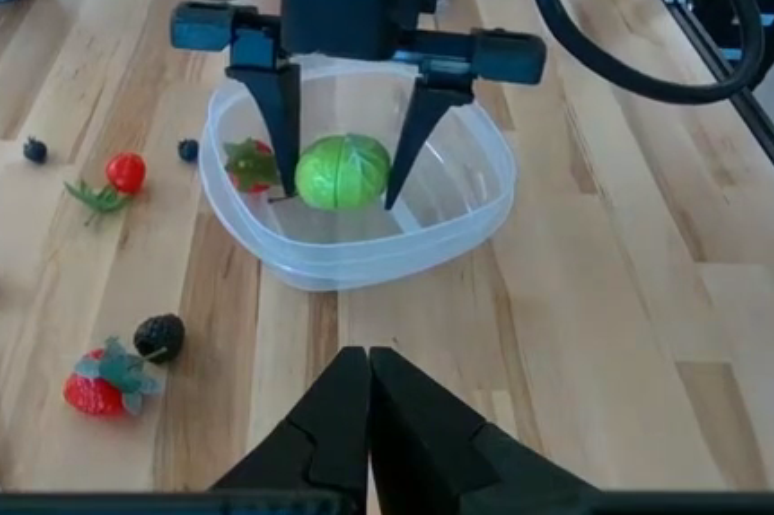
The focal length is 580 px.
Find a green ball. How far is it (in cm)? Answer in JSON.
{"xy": [345, 162], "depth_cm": 29.5}
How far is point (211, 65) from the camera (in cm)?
46.6
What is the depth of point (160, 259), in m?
0.344
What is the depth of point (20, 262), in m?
0.338
